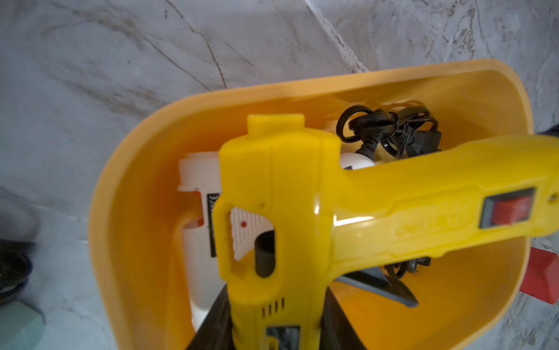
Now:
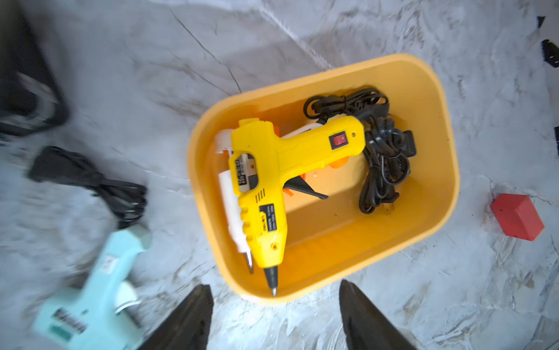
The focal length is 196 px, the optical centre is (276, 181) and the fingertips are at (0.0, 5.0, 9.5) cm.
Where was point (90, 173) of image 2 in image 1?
out of view
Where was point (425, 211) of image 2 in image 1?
[473, 293]
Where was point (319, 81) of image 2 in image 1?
[365, 86]
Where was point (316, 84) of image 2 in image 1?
[360, 90]
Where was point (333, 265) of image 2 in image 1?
out of view
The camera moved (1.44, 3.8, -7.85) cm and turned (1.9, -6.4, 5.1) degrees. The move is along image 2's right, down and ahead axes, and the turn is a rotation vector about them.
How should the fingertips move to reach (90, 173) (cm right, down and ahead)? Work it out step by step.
Same point in image 1: out of view, so can't triangulate
Depth ≈ 17.3 cm
Right of the camera = (x − centre x) × depth ÷ focal length = (90 − 276) × 17.3 ÷ 196 = -16.4 cm
Down from the camera = (y − centre y) × depth ÷ focal length = (173 − 181) × 17.3 ÷ 196 = -0.7 cm
From the fingertips = (right, down, depth) − fingertips = (-16.4, -0.7, 17.3) − (0.0, 5.0, 9.5) = (-16.4, -5.7, 7.8) cm
Between the fingers? no
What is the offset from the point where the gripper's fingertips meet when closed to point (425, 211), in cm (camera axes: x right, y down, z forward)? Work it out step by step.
Same point in image 1: (473, 293)
Lens distortion: small
Corrected for the turn = (473, 293) rotated by (-1.9, 6.4, -5.1) degrees = (539, 296)
Parallax in x = 539 − 425 = 114 px
Pixels from centre = 539 − 276 = 263 px
Depth = (focal length × move right − pixels from centre × move ahead) ÷ parallax = (196 × 1.44 − 263 × (-7.85)) ÷ 114 = (282.24 − (-2064.55)) ÷ 114 = 2346.79 ÷ 114 = 20.6 cm
Right of the camera ≈ 15.8 cm
Down from the camera ≈ 2.9 cm
From the fingertips = (right, down, depth) − fingertips = (15.8, 2.9, 20.6) − (0.0, 5.0, 9.5) = (15.8, -2.1, 11.1) cm
Between the fingers? no
